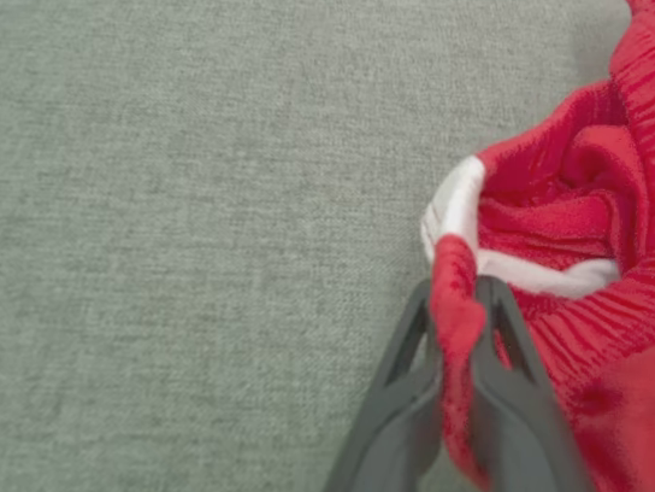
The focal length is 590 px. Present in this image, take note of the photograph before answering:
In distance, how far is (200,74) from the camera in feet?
0.597

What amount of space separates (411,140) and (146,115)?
7.1cm

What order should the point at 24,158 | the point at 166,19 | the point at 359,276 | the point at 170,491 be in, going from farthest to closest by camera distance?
1. the point at 166,19
2. the point at 24,158
3. the point at 359,276
4. the point at 170,491

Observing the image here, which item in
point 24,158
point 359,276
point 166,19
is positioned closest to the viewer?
point 359,276

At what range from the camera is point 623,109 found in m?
0.148

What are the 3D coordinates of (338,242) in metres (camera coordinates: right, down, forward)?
(0.003, -0.001, 0.145)

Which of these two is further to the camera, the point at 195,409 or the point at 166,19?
the point at 166,19

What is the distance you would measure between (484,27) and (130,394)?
166 mm

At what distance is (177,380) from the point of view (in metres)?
0.125

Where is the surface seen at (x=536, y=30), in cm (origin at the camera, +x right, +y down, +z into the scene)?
(7.6, -8.0, 20.9)

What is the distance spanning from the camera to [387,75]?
0.606ft

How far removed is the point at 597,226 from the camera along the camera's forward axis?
0.452 ft

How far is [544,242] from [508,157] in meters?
0.024

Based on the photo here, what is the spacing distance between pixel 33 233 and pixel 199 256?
1.46 inches

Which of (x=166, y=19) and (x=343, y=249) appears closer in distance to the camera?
(x=343, y=249)

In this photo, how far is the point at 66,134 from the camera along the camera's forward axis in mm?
165

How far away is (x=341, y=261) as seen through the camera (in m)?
0.141

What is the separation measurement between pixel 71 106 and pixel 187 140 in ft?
0.108

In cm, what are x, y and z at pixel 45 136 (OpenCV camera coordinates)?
(-7.0, -2.7, 16.4)

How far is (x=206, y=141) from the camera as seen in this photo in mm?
165

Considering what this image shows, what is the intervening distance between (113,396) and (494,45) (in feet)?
0.526

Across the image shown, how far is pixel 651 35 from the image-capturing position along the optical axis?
143 mm
